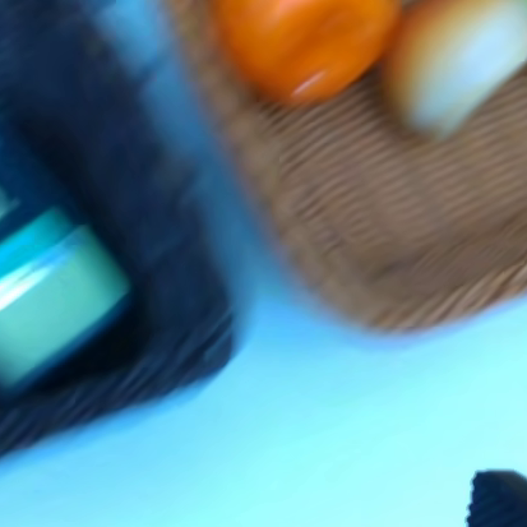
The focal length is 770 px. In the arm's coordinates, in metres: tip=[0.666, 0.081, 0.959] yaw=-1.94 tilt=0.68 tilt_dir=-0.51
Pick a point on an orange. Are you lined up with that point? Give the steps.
Orange: at (301, 50)
Where the gripper would land if lowered vertically: (156, 516)
Gap right in the image ~ 0.053 m
Gap up in the image ~ 0.180 m
Image right, in the arm's axes = (cos(yaw), sin(yaw)) = (cos(-1.94), sin(-1.94)) = (-0.361, -0.933)
Image up, in the arm's axes = (-sin(yaw), cos(yaw)) = (0.933, -0.361)
Move = gap right * image right + gap up * image up = 0.053 * (-0.361, -0.933) + 0.180 * (0.933, -0.361) = (0.149, -0.114) m
Target = tip + move = (0.666, 0.081) + (0.149, -0.114) = (0.815, -0.033) m
Length of the move = sqrt(0.149**2 + (-0.114)**2) = 0.188 m
Lined up (within 0.02 m)? 0.188 >= 0.02, so no
